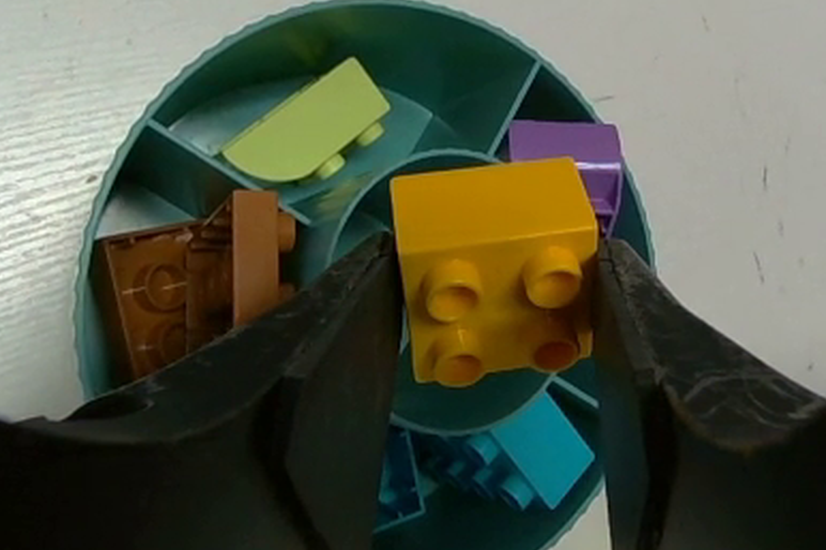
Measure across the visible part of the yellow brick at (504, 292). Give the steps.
Actual size ≈ 3.6 cm
Opposite edges: (488, 166), (515, 370)
Size in the image = √((515 - 488)² + (370 - 166)²) = 206 px
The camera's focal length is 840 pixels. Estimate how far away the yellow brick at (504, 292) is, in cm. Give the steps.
Distance from the camera = focal length × actual size / size in the image = 840 × 3.6 / 206 = 14.7 cm
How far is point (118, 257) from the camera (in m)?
0.22
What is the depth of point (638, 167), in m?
0.37
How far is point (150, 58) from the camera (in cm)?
27.2
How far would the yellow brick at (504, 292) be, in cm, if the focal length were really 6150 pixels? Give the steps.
Distance from the camera = focal length × actual size / size in the image = 6150 × 3.6 / 206 = 107.5 cm
